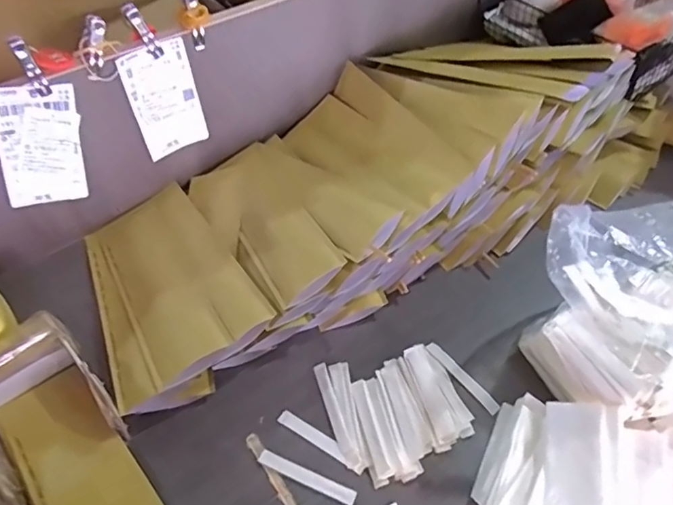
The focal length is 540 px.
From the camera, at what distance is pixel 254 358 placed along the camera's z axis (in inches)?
21.18

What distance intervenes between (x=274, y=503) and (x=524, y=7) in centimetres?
71.2

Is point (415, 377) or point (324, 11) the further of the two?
point (324, 11)

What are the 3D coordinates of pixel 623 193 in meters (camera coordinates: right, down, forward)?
(0.363, -0.074, 0.670)

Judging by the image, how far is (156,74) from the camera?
58.7 cm

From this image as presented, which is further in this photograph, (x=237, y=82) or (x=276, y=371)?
(x=237, y=82)

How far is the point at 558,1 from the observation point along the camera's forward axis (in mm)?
739

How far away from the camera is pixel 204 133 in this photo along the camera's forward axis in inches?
26.37

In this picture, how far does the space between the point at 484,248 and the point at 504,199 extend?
0.059 m

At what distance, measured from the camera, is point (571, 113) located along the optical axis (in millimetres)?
584

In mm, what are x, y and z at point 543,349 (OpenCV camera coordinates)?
(194, 91, 495)

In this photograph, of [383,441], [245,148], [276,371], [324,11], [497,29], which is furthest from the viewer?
[497,29]

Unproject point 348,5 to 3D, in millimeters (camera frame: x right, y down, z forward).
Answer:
(15, -293, 641)

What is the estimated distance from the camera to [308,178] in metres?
0.605

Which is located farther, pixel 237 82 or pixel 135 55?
pixel 237 82

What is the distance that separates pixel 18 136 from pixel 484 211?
0.492 m

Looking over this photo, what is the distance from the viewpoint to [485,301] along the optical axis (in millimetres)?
583

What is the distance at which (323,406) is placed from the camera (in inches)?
20.06

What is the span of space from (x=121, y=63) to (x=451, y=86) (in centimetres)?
37.2

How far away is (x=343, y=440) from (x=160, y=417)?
176 mm

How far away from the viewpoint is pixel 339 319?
1.864 ft

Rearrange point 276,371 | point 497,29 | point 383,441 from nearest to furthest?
point 383,441 < point 276,371 < point 497,29

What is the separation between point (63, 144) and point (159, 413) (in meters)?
0.303
